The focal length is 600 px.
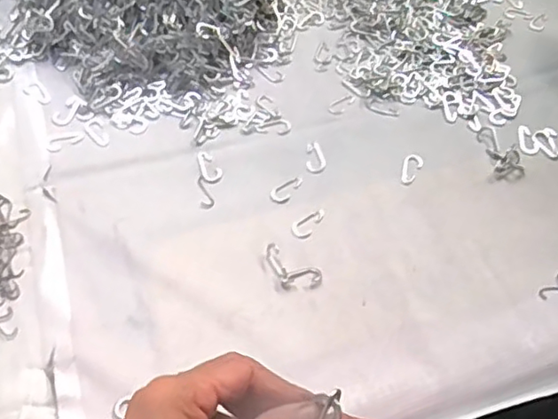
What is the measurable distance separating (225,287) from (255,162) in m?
0.141

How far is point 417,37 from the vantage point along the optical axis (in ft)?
2.274

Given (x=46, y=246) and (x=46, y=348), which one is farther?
(x=46, y=246)

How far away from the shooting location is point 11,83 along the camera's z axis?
0.653 metres

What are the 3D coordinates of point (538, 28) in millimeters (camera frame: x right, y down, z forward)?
(320, -223, 724)

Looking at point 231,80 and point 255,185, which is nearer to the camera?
point 255,185

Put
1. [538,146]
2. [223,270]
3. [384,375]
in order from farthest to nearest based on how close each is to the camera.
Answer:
[538,146] > [223,270] > [384,375]

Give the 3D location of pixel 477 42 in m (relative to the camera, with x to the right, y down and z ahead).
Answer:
(0.237, -0.199, 0.701)

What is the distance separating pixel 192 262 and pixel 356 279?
148 millimetres

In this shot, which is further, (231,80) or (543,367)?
(231,80)

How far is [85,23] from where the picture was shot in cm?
65.3

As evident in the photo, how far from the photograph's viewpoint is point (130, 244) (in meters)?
0.545

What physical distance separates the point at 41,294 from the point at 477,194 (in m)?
0.417

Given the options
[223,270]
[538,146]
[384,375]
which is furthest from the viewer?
[538,146]

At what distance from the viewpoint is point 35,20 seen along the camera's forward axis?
0.670 metres

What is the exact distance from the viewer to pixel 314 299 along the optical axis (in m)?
0.520

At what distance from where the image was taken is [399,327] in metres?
0.503

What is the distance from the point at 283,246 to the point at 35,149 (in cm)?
26.9

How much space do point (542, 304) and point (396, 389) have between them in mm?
158

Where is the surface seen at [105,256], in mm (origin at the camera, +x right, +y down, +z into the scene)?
(-155, 42, 537)

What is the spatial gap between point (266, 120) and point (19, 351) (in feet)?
1.048

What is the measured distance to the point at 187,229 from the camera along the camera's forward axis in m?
0.554

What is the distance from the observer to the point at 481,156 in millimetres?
613
